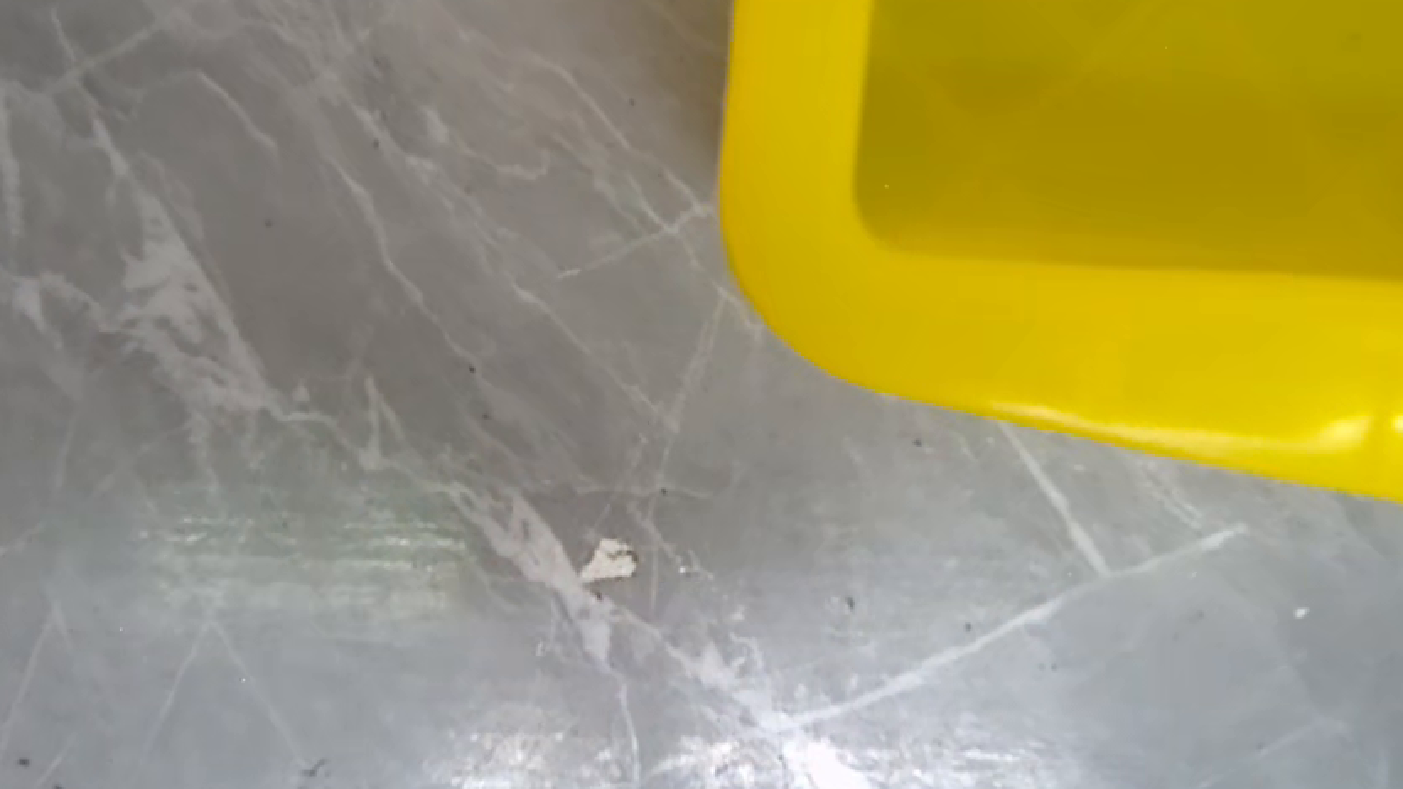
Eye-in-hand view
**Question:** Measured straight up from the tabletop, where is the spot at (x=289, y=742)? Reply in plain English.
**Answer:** Its height is 0.0 centimeters.

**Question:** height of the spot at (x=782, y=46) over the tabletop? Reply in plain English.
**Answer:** It's 6.8 centimeters up.

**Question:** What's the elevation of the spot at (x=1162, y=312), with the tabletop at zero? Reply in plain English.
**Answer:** It's 7.5 centimeters up.

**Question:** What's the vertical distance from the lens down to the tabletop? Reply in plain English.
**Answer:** The camera is at 15.9 centimeters.

